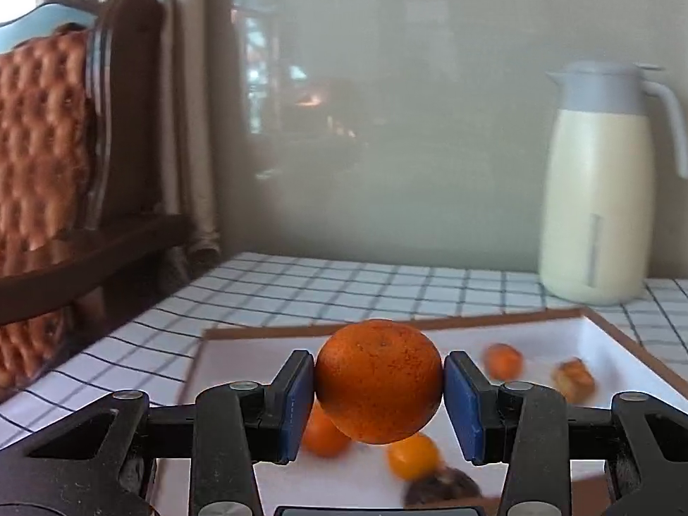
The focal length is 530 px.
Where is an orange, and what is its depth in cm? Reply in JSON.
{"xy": [379, 381], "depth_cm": 13.3}
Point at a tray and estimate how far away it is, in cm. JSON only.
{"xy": [663, 370], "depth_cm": 33.5}
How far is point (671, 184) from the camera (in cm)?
63.5
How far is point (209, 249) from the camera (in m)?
0.78
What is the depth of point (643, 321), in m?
0.51
